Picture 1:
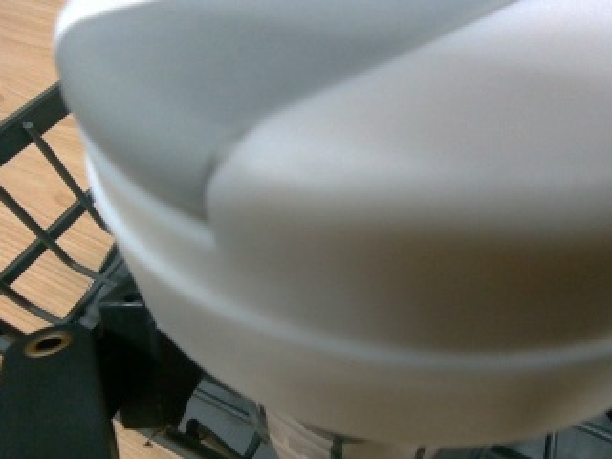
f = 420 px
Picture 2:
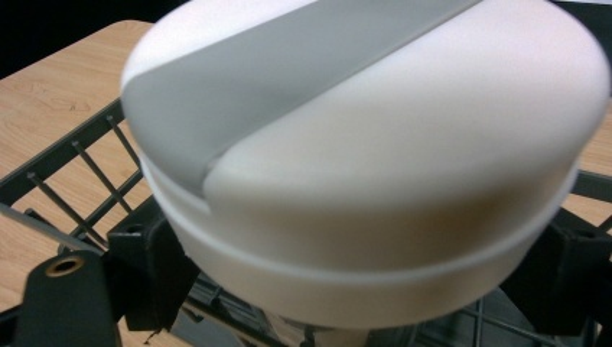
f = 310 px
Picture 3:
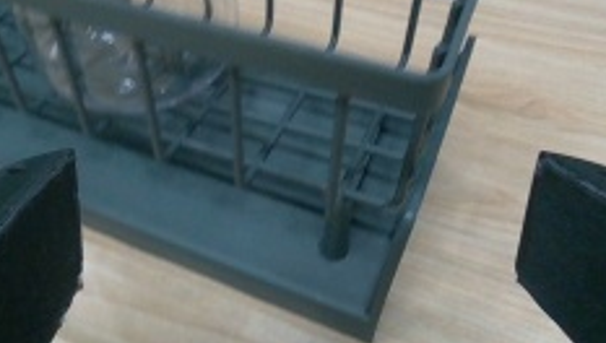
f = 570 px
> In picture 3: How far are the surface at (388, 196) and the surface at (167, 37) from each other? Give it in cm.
9.7 cm
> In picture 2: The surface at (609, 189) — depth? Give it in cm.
10.4 cm
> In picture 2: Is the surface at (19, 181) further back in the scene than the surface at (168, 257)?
yes
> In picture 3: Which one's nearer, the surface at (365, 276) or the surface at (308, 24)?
the surface at (365, 276)
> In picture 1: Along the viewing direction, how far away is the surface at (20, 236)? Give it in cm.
23.7 cm
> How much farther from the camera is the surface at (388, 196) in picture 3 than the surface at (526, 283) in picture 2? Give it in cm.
12.3 cm
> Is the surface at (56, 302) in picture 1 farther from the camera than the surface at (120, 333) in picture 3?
yes
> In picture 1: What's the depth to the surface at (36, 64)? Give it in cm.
34.1 cm
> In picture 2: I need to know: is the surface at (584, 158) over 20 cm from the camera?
yes
